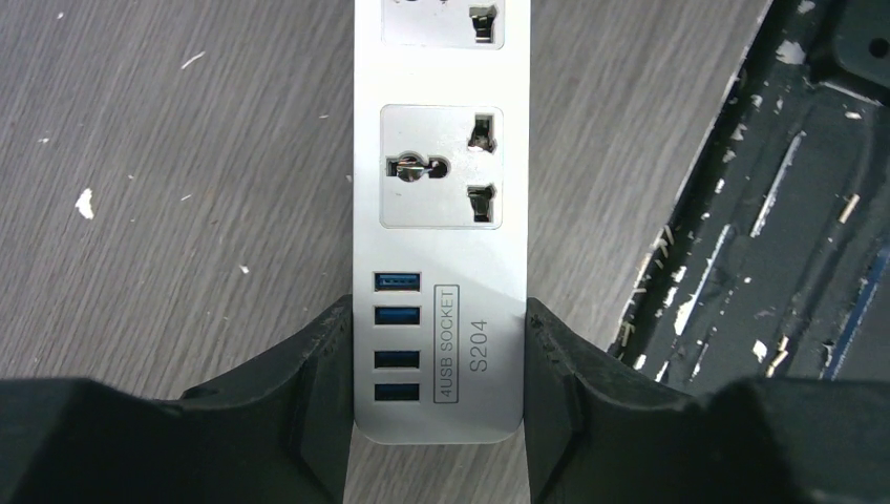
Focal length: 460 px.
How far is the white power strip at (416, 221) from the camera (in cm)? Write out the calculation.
Physical size ≈ 4.7 cm
Edges: (354, 221), (527, 222)
Size in the image = √((527 − 354)² + (222 − 221)²) = 173 px
Depth = focal length × physical size ÷ size in the image = 460 × 4.7 ÷ 173 = 12.5 cm
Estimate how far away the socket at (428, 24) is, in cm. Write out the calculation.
Physical size ≈ 3.3 cm
Edges: (382, 24), (504, 24)
Size in the image = 504 − 382 = 122 px
Depth = focal length × physical size ÷ size in the image = 460 × 3.3 ÷ 122 = 12.4 cm
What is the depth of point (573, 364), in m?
0.09
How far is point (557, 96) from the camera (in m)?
0.16
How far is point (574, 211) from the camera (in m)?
0.16
